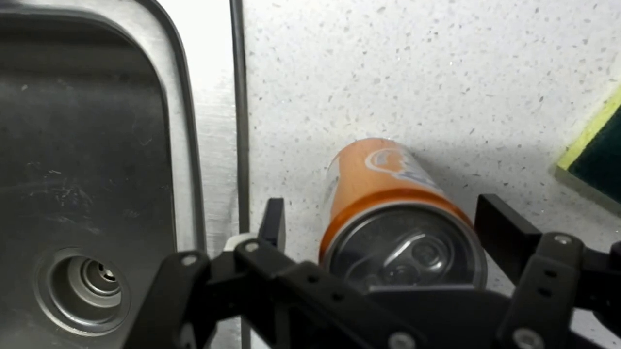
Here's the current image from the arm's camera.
Tell me how far it is between the spot at (42,35) and the spot at (550,38).
[1] 38.1cm [2] 78.6cm [3] 18.4cm [4] 162.5cm
Answer: [1] 38.1cm
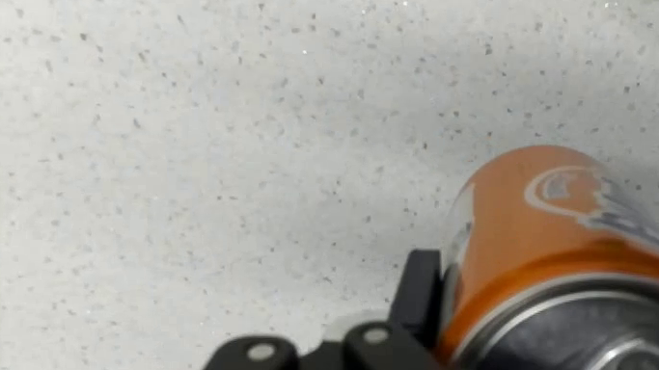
Tell me how far it is between the spot at (577,278) and the spot at (305,339).
[1] 73.7cm [2] 23.4cm [3] 41.5cm [4] 13.2cm
Answer: [2] 23.4cm
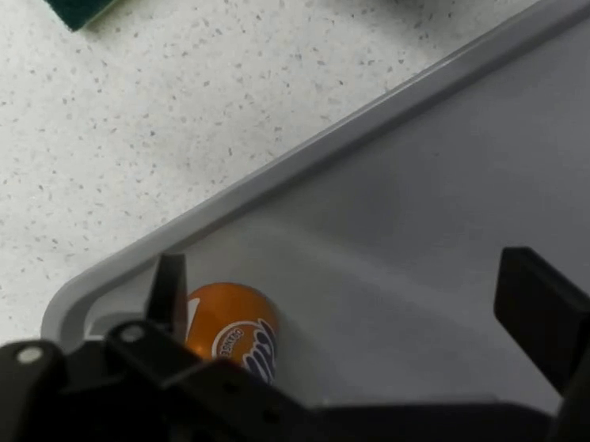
Tell me how far it is between the spot at (369,310) and the spot at (41,220).
[1] 33.4cm [2] 10.1cm [3] 18.4cm
Answer: [3] 18.4cm
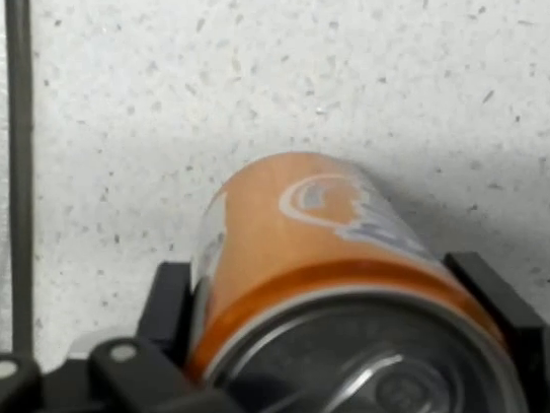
Tell me how far it is between the spot at (538,85) and the spot at (495,345).
[1] 11.2cm [2] 22.1cm [3] 15.8cm
Answer: [1] 11.2cm
